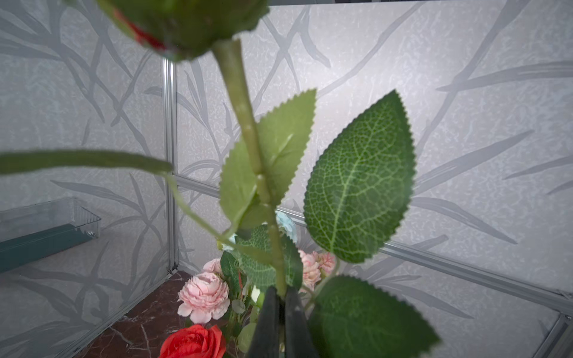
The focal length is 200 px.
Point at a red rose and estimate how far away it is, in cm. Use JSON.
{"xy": [195, 342], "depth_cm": 26.2}
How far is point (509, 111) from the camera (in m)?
0.44
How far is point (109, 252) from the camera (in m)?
0.68
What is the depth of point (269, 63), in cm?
60.2
